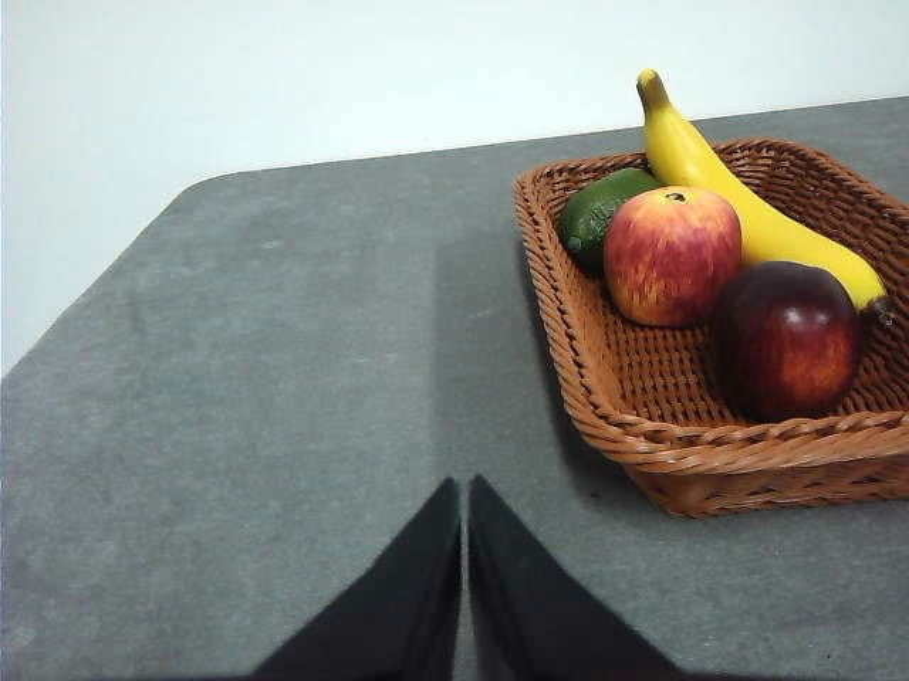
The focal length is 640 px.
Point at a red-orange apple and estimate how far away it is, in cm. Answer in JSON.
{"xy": [673, 237], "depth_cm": 31.4}
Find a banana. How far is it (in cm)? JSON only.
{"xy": [679, 155], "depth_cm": 39.3}
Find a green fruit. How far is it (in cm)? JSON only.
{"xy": [588, 212], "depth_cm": 38.1}
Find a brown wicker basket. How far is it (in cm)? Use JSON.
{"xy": [639, 386], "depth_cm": 31.3}
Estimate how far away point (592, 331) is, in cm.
32.6
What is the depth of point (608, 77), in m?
0.681
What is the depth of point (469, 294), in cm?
43.1
